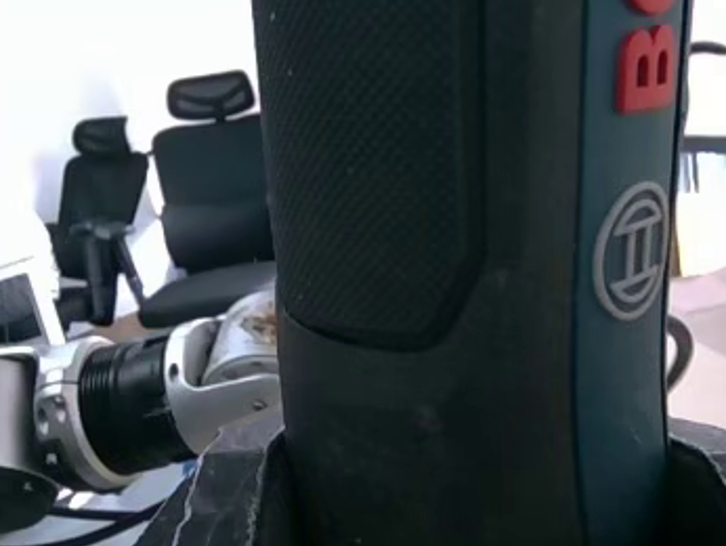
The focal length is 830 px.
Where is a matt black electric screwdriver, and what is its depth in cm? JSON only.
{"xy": [475, 3], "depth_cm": 5.7}
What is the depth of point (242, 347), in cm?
35.6
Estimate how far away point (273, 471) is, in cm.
7.6
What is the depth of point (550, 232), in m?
0.06
